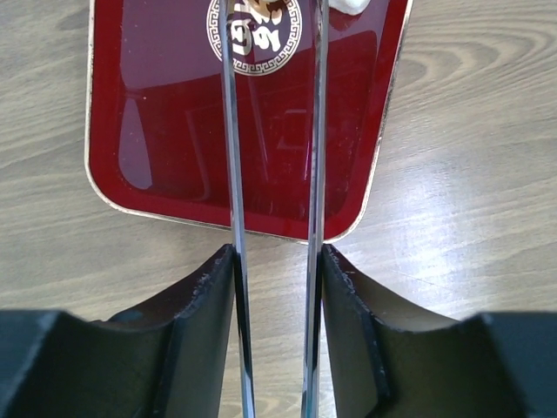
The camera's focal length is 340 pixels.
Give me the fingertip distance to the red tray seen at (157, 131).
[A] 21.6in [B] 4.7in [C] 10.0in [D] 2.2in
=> B
